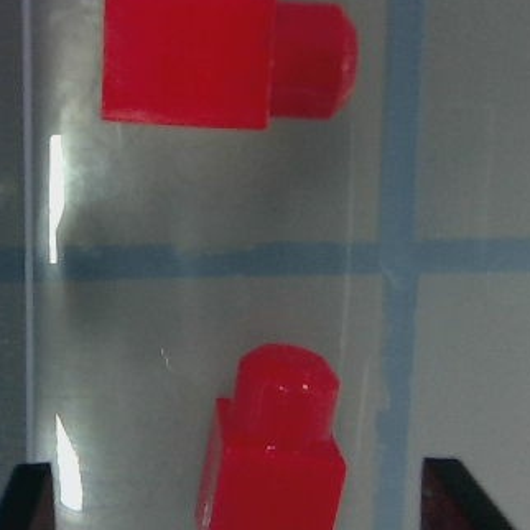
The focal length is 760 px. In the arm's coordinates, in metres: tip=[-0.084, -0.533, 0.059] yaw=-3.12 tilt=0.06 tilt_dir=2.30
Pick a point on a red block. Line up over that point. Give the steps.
Red block: at (270, 494)
Spot straight below the gripper: (211, 379)
Error right in the picture ≈ 0.013 m
Error up in the picture ≈ -0.020 m
Picture right, in the arm's axes = (cos(yaw), sin(yaw)) = (cos(-3.12), sin(-3.12)) = (-1.000, -0.022)
Picture up, in the arm's axes = (-sin(yaw), cos(yaw)) = (0.022, -1.000)
Move = error right × picture right + error up × picture up = 0.013 × (-1.000, -0.022) + (-0.020) × (0.022, -1.000) = (-0.013, 0.020) m
Target = tip + move = (-0.084, -0.533) + (-0.013, 0.020) = (-0.097, -0.513) m
Distance to move = √((-0.013)² + 0.020²) = 0.024 m
Already lined up (within 0.02 m)? 0.024 ≥ 0.02, so no
